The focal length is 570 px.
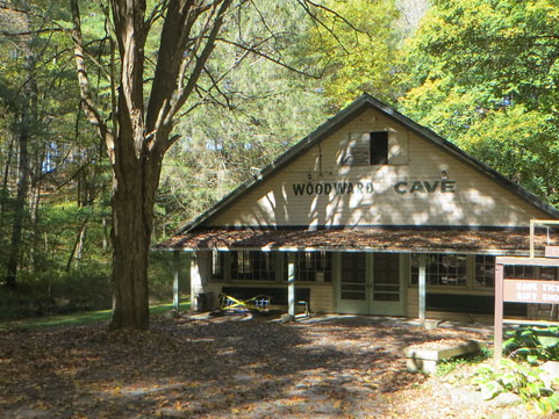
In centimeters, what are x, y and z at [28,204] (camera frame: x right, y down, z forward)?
(-1174, -22, 2627)

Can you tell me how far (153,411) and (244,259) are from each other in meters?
11.3

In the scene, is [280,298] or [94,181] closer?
[280,298]

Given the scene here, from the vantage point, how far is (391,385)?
8163 mm

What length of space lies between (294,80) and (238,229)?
14.5 m

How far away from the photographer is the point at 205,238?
16.8 m

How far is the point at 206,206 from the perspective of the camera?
2846 centimetres

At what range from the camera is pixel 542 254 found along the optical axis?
13.4 metres

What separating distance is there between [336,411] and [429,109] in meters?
23.3

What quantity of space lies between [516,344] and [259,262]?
996 cm

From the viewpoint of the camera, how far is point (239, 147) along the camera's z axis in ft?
94.2

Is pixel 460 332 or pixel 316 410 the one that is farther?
pixel 460 332

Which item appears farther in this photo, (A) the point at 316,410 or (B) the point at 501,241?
(B) the point at 501,241

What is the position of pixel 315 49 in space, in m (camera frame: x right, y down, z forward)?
(2.11, -9.47, 33.83)

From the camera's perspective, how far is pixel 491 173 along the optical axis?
1509 cm

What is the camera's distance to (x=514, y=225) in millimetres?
15286

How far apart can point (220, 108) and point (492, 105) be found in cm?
1259

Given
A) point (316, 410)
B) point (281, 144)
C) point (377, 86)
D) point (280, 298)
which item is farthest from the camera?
point (377, 86)

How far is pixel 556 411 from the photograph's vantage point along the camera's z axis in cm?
666

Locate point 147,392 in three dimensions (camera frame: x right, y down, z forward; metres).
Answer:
(-1.75, 2.43, 7.49)

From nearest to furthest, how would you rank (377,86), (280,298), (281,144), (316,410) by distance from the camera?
(316,410) → (280,298) → (281,144) → (377,86)

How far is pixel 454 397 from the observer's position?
23.4ft

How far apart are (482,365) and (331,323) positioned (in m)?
7.23
